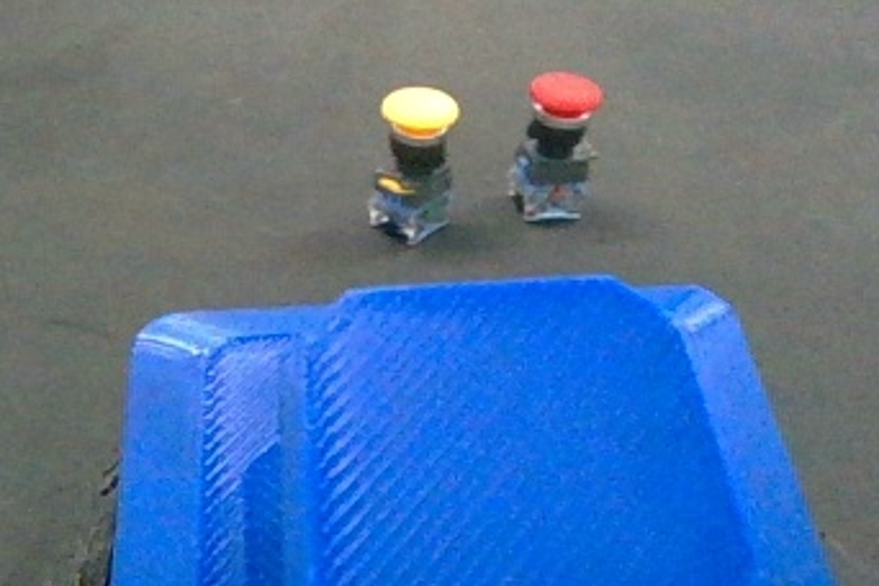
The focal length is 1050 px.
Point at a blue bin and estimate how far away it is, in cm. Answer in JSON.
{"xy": [466, 548], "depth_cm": 6.3}
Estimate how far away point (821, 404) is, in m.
0.468
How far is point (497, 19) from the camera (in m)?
0.850
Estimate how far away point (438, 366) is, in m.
0.070
